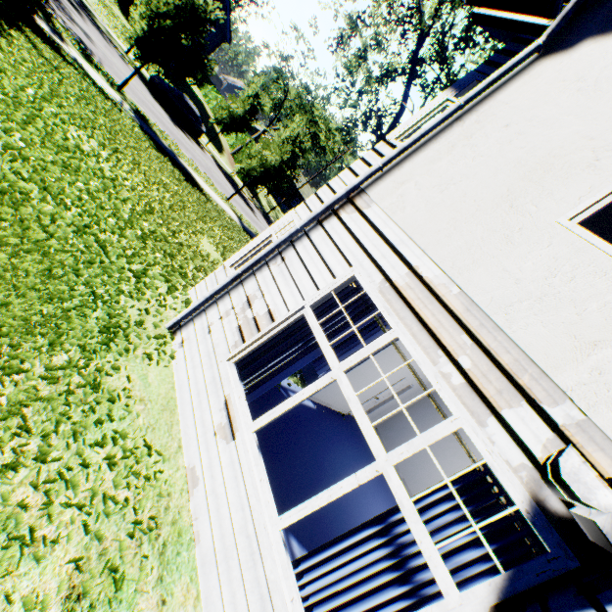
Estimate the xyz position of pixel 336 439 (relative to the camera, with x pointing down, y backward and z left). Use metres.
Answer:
(3.44, -8.10, -0.78)

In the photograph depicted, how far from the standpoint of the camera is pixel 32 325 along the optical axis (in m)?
2.89

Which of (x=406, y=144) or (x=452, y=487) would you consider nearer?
(x=452, y=487)

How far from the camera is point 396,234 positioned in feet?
11.7

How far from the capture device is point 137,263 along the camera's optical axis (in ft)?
16.8

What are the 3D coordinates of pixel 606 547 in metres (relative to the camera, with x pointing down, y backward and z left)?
(1.21, -1.56, -1.50)

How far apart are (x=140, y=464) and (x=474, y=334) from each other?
132 inches

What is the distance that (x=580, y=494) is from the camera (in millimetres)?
1357

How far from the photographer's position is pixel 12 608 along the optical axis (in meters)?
1.84

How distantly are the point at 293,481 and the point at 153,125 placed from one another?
1891 cm

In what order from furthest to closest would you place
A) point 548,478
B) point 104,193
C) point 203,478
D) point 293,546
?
point 104,193, point 293,546, point 203,478, point 548,478

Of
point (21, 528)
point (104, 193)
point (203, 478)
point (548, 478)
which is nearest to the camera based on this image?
point (548, 478)

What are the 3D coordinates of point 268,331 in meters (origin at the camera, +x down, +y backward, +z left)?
(0.31, -3.85, 0.46)

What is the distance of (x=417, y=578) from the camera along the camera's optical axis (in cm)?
243

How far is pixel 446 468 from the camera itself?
10.7 meters

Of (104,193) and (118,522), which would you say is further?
(104,193)

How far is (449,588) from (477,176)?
363 cm

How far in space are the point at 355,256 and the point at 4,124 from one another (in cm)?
579

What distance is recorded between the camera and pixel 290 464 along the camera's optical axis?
5.46 metres

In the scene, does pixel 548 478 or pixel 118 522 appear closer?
pixel 548 478

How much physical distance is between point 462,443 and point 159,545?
2799 mm

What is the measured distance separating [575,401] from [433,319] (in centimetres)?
115

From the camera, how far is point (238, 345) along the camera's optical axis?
398 centimetres
